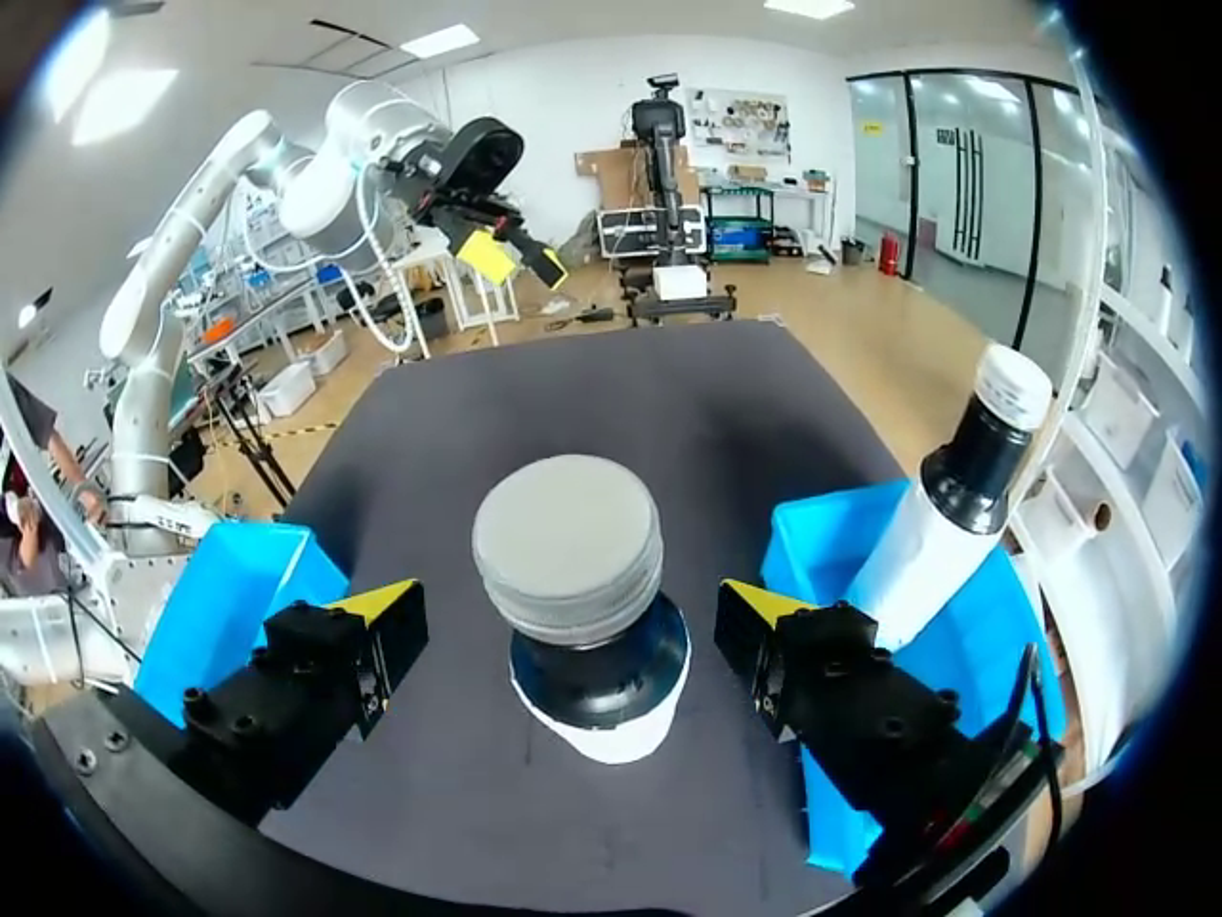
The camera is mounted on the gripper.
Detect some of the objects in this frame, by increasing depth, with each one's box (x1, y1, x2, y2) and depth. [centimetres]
1. bottle with white cap: [474, 455, 691, 764], 7.6 cm
2. white storage bin: [258, 361, 317, 418], 218.0 cm
3. white storage bin: [311, 329, 348, 376], 255.1 cm
4. red fire extinguisher: [878, 233, 899, 277], 280.4 cm
5. cardboard box: [575, 145, 701, 210], 302.4 cm
6. cardboard box: [727, 164, 768, 181], 313.7 cm
7. blue crate: [712, 224, 764, 248], 326.5 cm

